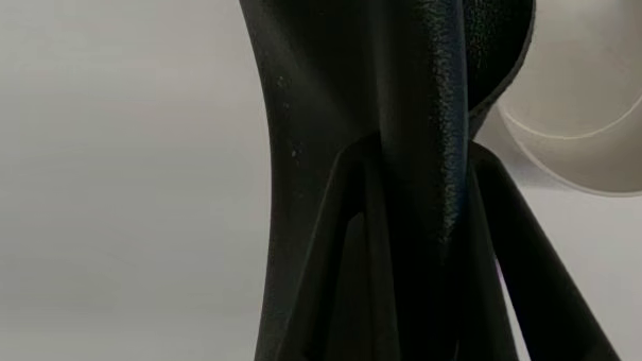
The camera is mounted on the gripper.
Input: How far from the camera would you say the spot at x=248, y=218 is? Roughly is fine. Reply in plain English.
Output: The distance between the camera and the spot at x=248, y=218 comes out to 30cm.
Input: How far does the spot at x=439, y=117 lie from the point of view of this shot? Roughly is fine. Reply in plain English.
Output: By my estimate, the spot at x=439, y=117 is 10cm from the camera.
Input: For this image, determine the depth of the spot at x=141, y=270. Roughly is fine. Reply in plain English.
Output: Along the camera's viewing axis, the spot at x=141, y=270 is 30cm out.
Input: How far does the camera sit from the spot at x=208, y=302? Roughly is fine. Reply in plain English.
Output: The camera is separated from the spot at x=208, y=302 by 30cm.
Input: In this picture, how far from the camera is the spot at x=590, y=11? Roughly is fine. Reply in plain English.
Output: In camera coordinates, the spot at x=590, y=11 has a depth of 29cm.
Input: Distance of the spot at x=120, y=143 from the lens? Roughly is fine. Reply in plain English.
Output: The range from the camera to the spot at x=120, y=143 is 29cm.
